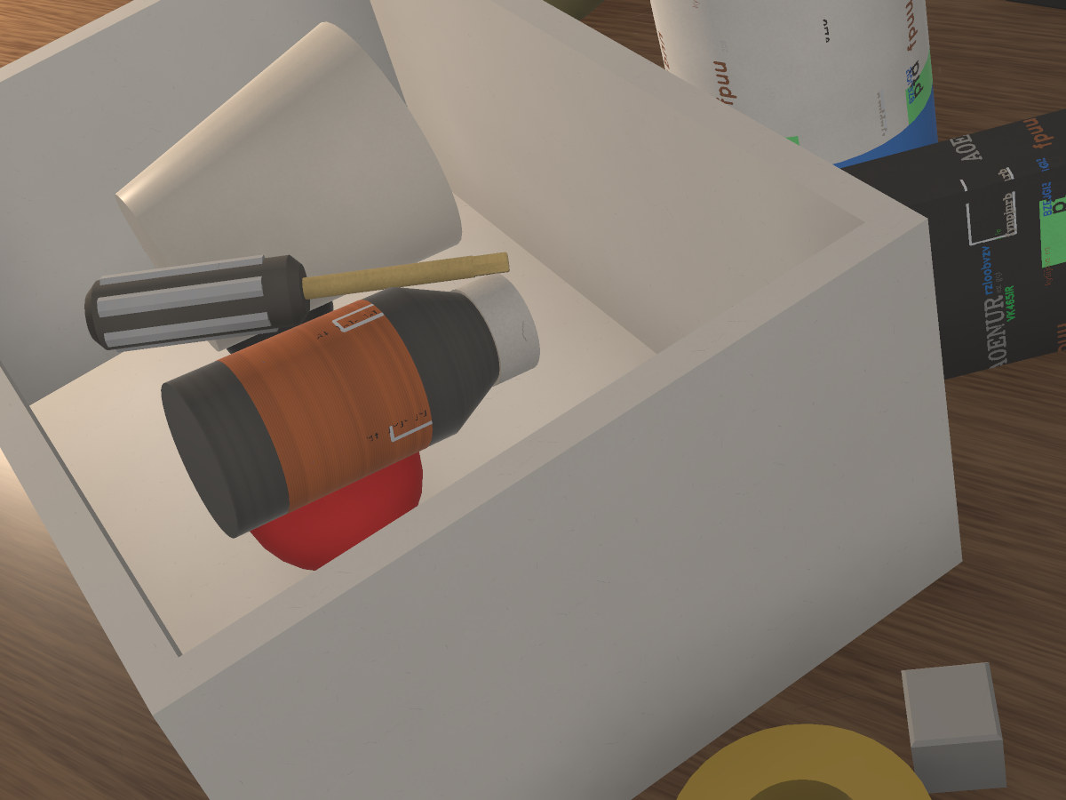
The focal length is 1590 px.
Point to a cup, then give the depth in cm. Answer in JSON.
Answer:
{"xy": [299, 173], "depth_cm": 48.4}

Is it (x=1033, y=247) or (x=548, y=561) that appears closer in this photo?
(x=548, y=561)

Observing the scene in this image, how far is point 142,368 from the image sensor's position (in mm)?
595

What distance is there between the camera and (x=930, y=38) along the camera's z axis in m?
0.63

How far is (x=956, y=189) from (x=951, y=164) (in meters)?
0.01

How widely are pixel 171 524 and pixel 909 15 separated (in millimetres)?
290

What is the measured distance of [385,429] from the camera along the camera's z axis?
16.62 inches

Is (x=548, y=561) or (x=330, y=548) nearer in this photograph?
(x=548, y=561)

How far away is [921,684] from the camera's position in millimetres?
388

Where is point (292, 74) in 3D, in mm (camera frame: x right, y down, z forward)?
(-75, -101, 495)

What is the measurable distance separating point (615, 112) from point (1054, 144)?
124 millimetres

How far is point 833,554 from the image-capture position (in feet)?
1.33

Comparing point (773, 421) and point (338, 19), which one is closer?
point (773, 421)

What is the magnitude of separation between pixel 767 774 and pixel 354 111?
0.765 feet

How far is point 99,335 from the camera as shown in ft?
1.48

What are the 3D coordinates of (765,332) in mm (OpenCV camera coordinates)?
(51, -15, 351)

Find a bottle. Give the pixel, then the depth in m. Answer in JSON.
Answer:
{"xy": [343, 396], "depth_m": 0.415}

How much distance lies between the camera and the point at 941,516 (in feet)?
1.39

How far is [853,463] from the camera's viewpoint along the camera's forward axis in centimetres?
39.1
